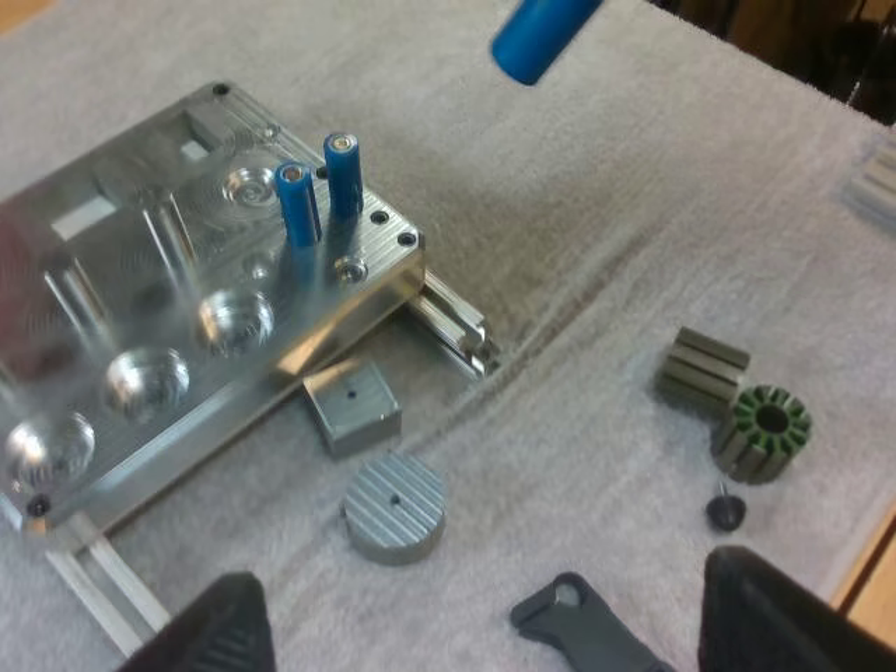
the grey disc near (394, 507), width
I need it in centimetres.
roughly 4.9 cm

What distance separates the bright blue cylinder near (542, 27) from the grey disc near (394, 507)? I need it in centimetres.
roughly 25.6 cm

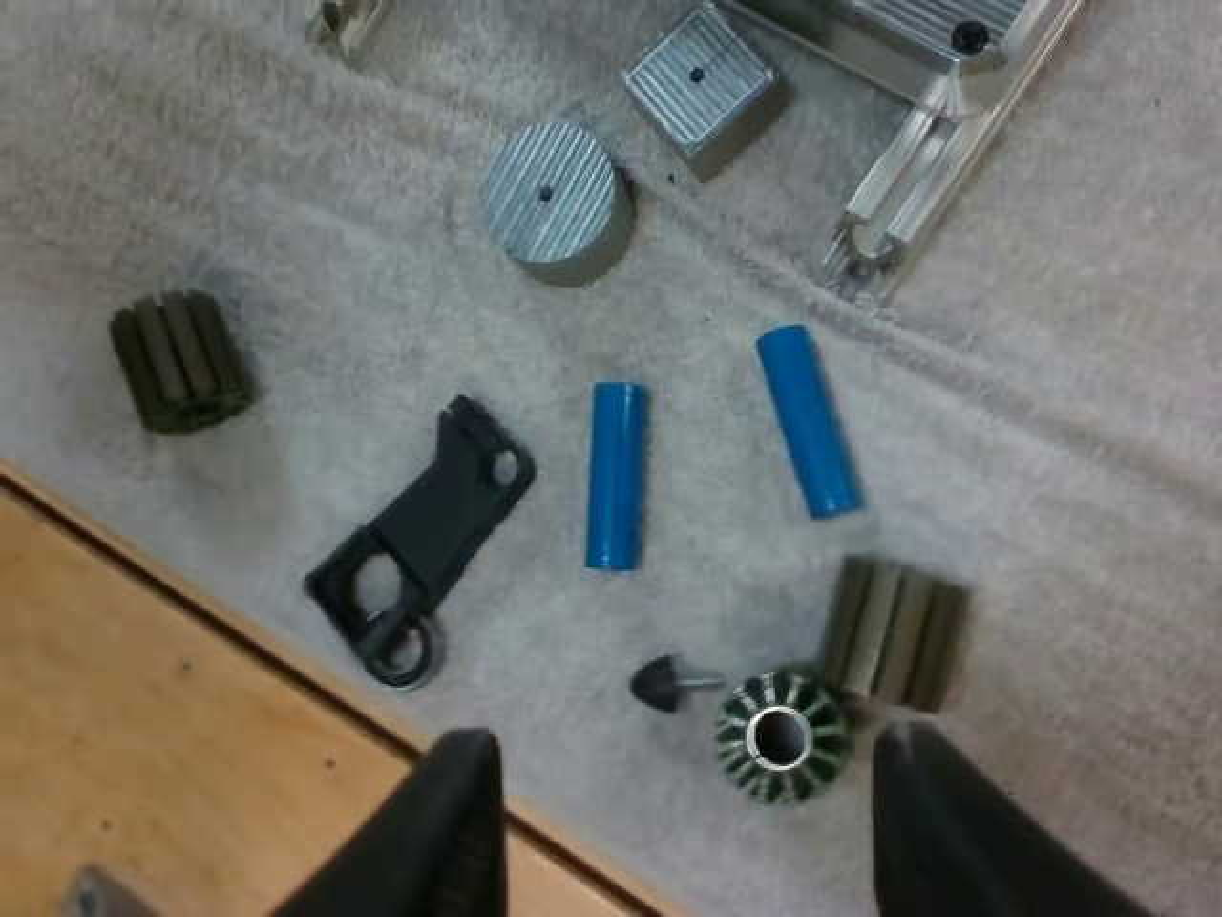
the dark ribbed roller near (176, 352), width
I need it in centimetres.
roughly 3.8 cm

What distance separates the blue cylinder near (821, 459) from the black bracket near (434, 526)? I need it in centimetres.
roughly 13.9 cm

